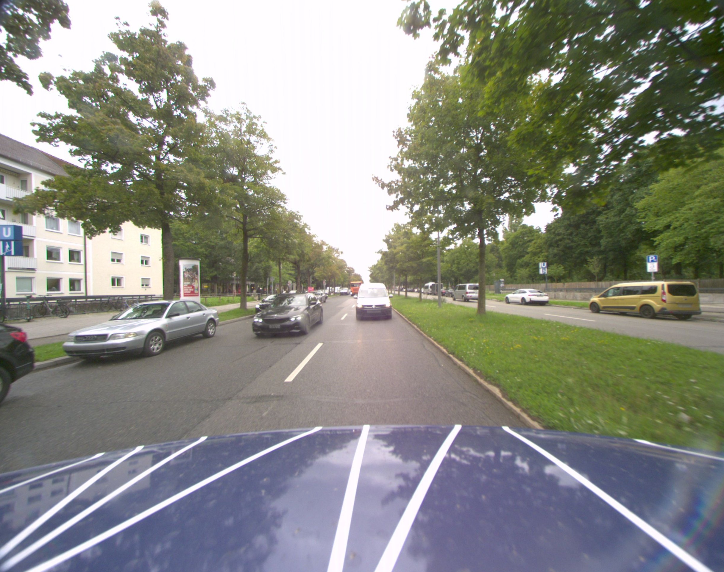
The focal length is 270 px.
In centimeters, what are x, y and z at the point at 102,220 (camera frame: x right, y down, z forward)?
(-992, -248, 1062)

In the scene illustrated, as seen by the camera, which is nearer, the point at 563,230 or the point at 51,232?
the point at 51,232

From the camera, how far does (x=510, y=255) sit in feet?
225

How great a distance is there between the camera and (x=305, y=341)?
28.9ft

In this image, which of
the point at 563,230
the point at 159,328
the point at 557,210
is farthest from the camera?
the point at 563,230

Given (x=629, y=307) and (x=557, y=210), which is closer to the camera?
(x=557, y=210)

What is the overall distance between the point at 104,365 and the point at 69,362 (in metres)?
0.77

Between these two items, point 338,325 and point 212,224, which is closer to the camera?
point 338,325

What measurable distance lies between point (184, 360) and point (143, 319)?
2.84m

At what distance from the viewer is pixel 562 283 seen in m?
46.7

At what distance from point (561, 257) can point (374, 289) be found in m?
47.9

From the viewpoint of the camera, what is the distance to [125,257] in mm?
33885

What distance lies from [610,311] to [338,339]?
15.9m

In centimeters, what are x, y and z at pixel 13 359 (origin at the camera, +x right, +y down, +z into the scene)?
(-529, 111, 420)

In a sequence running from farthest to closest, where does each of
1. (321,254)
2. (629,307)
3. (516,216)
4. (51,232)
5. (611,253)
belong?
(611,253) > (321,254) > (51,232) > (629,307) > (516,216)

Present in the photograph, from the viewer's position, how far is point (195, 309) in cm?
926

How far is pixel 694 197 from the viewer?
22.0 meters

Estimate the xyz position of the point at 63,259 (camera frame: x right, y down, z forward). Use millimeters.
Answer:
(-29052, -2525, 27054)

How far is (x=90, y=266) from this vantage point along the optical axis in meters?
29.5

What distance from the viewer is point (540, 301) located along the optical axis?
22775 millimetres

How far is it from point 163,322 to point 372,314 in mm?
8394

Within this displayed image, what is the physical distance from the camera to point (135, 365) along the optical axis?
667 cm

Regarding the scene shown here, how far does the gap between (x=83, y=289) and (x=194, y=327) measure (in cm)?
3115
